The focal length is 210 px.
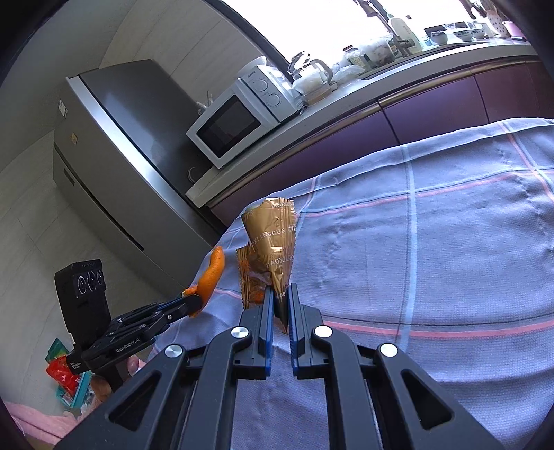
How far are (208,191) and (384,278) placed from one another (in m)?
0.726

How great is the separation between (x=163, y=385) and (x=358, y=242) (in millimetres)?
201

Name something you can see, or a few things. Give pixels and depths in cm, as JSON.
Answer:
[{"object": "crumpled wrapper", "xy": [274, 242], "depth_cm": 12.6}, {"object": "peel", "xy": [211, 273], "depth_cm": 22.0}, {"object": "fridge", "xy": [121, 166], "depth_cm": 63.4}]

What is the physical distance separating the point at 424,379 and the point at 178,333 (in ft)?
1.153

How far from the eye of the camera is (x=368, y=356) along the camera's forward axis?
6.9 centimetres

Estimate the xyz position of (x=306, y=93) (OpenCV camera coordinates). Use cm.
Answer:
(10.7, -57.8, 69.1)

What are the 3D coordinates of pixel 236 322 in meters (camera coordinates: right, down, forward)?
(-0.051, 0.100, 0.241)

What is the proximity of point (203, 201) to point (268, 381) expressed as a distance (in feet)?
2.472

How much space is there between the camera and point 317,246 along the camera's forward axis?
243 millimetres

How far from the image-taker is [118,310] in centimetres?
112.1

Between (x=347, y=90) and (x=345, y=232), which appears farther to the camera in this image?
(x=347, y=90)

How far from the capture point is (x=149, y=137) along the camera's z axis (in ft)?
2.322

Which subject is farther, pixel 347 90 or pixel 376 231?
pixel 347 90

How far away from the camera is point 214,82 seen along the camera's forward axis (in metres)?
0.907

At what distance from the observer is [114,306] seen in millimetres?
1104

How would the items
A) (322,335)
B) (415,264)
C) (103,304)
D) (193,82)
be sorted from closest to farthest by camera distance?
(322,335)
(415,264)
(103,304)
(193,82)

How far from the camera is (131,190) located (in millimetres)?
715

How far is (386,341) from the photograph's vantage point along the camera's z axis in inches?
4.72
